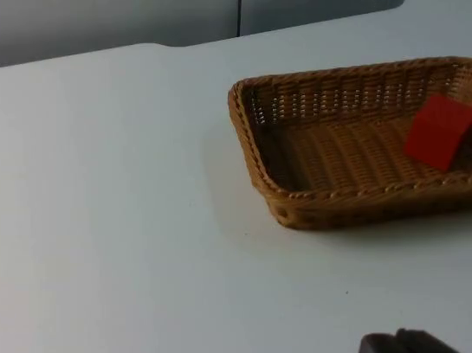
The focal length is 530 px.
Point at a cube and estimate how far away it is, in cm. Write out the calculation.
Location: (437, 131)
Endpoints: (426, 164), (451, 99)
Apparent size = √((451 − 426)² + (164 − 99)²) = 70 px
Real size ≈ 7.1 cm
Distance from the camera = focal length × real size / apparent size = 530 × 7.1 / 70 = 53.8 cm
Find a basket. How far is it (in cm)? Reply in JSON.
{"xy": [333, 147], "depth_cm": 59.0}
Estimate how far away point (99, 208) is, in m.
0.548
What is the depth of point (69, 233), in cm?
52.5
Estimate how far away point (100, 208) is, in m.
0.547
